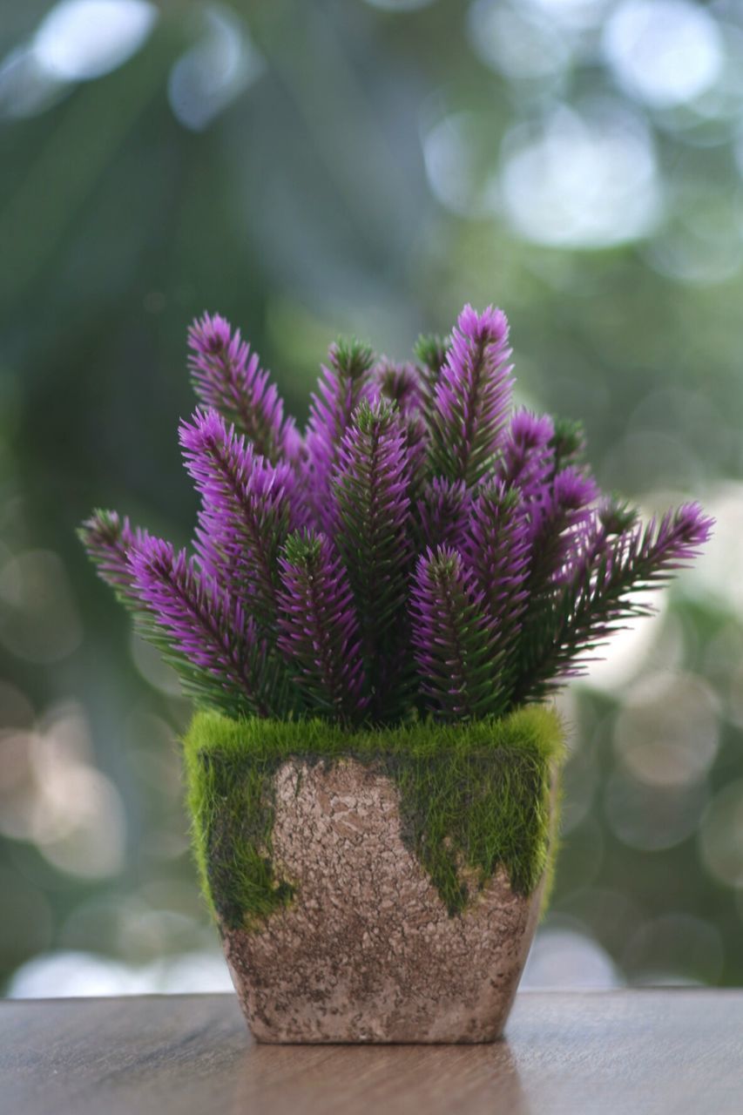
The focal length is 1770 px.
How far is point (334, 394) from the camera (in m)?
0.42
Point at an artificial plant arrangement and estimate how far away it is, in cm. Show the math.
Position in the image: (382, 668)
Endpoints: (366, 1036), (422, 339)
Apparent size = √((422 - 366)² + (1036 - 339)²) = 699 px
Real size ≈ 15.7 cm
Depth = focal length · real size / apparent size = 1770 · 15.7 / 699 = 39.8 cm
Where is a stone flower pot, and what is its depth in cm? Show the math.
Position in the image: (376, 872)
Endpoints: (199, 862), (547, 875)
Apparent size = √((547 - 199)² + (875 - 862)²) = 348 px
Real size ≈ 7.7 cm
Depth = focal length · real size / apparent size = 1770 · 7.7 / 348 = 39.2 cm
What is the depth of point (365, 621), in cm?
40.5
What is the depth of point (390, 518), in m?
0.39
